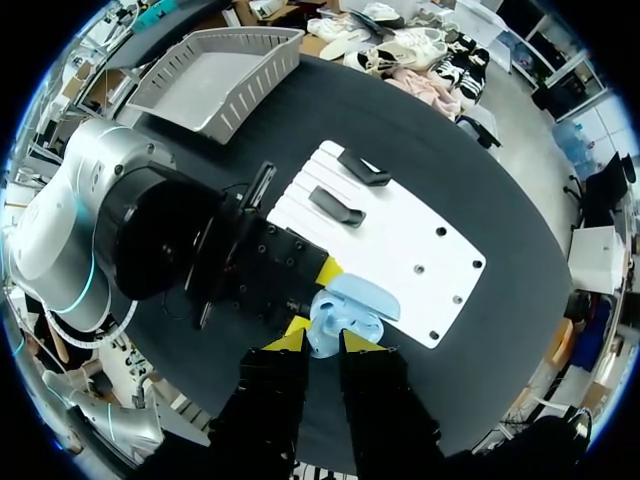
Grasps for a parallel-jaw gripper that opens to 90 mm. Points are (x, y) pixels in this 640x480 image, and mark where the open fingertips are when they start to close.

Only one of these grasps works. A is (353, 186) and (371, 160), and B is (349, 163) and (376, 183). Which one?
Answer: A

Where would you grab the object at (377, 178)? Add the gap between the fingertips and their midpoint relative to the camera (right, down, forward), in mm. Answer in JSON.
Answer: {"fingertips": [[352, 186], [371, 161]], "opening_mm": 43, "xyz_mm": [48, -99, 253]}

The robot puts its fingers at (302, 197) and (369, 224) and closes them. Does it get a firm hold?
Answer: Yes

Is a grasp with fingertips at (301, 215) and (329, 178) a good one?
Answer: No

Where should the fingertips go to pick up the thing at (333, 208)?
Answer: [[308, 193], [364, 226]]

